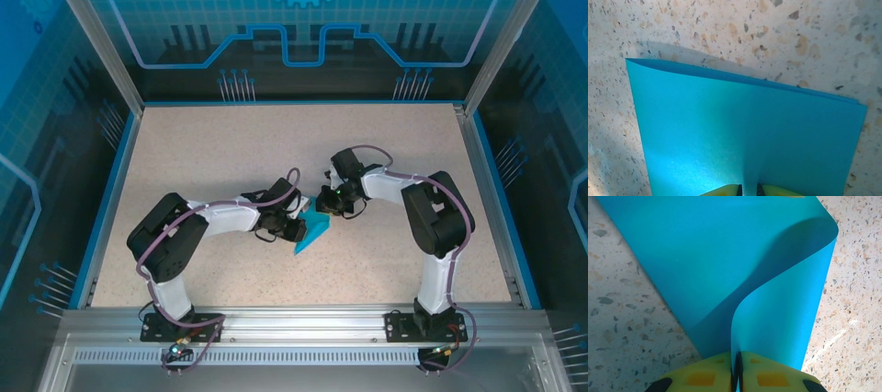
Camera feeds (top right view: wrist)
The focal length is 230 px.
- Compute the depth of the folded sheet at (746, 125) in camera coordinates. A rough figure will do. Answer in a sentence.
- I'd say 3 inches.
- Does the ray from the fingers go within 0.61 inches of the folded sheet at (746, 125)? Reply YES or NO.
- NO
